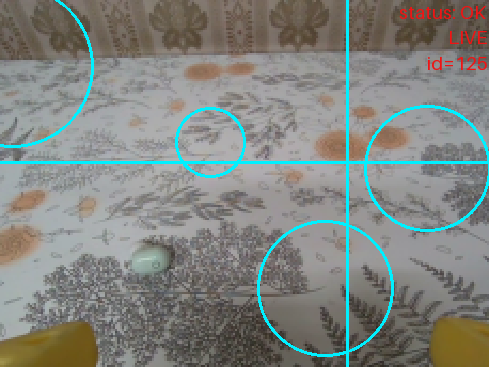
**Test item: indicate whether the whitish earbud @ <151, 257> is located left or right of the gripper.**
Left.

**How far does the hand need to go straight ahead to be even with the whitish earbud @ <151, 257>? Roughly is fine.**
9 cm.

